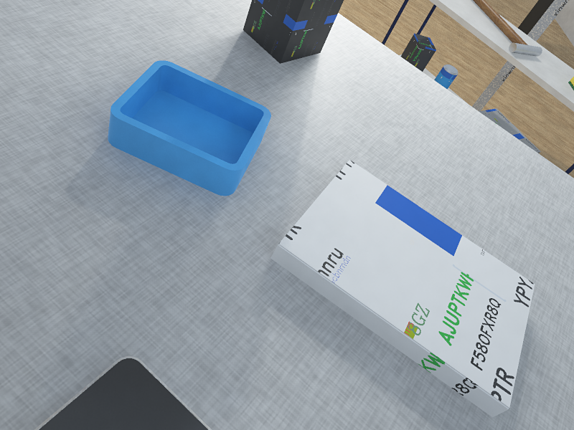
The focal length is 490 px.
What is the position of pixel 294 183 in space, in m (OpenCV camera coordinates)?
(0.007, -0.028, 0.447)

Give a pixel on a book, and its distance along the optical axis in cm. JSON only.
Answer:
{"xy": [414, 284], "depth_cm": 39.2}

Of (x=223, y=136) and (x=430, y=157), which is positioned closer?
(x=223, y=136)

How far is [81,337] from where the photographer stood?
29.7 centimetres

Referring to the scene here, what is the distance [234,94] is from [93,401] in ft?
0.932

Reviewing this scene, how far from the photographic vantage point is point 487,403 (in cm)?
35.5

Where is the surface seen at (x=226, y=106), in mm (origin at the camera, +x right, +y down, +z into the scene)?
(-56, -101, 455)

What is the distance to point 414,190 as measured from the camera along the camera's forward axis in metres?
0.500

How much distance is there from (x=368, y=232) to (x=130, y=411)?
22.9cm

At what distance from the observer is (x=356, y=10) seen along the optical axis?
2694 mm

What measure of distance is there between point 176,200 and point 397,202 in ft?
0.650

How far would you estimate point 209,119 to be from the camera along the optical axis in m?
0.458

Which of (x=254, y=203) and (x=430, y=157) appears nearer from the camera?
(x=254, y=203)

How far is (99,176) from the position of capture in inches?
14.86

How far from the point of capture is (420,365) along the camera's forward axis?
36.7 cm

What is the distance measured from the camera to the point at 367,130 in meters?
0.540

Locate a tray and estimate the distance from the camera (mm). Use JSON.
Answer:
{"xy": [191, 122], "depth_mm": 447}

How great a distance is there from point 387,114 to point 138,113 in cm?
28.9
